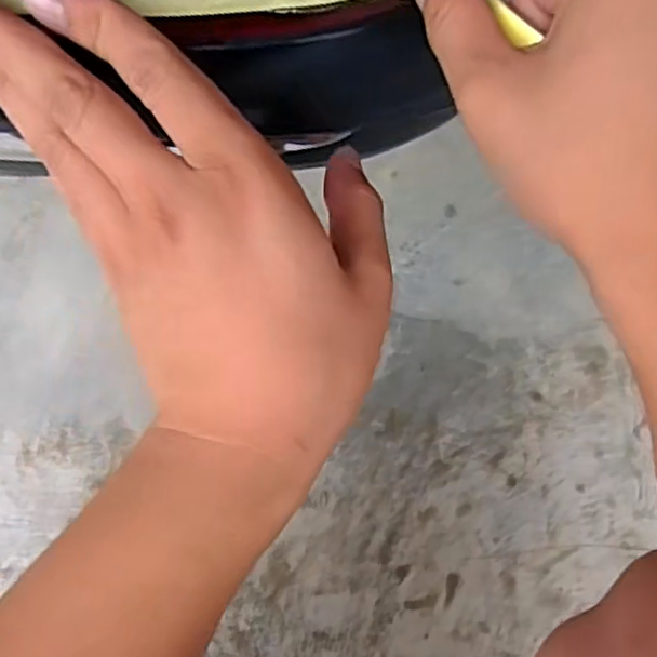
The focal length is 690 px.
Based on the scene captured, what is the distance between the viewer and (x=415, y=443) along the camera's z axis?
69.6 centimetres

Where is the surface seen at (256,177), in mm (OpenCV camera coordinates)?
(-20, -44, 235)

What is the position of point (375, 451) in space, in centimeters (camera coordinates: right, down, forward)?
(4.9, 12.9, 69.6)

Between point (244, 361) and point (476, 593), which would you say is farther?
point (476, 593)

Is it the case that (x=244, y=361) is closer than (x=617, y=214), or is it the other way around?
(x=617, y=214)

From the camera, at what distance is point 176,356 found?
0.783 feet

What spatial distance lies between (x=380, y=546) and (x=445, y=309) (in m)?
0.26

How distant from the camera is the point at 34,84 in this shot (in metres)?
0.25

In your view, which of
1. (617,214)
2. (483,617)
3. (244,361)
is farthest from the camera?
(483,617)

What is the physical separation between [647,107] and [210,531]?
0.582 ft

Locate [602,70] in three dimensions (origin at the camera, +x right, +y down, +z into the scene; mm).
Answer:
(78, -70, 200)

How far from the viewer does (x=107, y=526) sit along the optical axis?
220 millimetres

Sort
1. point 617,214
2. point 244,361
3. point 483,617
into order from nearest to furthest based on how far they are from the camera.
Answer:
point 617,214
point 244,361
point 483,617

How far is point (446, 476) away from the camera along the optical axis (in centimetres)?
68.4

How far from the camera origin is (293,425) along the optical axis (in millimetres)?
225

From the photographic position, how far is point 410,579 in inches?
25.71

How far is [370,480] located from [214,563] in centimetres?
48.9

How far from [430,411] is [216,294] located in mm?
505

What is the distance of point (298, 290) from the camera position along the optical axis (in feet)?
0.76

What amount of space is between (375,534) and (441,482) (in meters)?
0.09

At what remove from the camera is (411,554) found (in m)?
0.66

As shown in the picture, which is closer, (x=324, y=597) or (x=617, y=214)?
(x=617, y=214)

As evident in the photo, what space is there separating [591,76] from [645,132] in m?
0.02
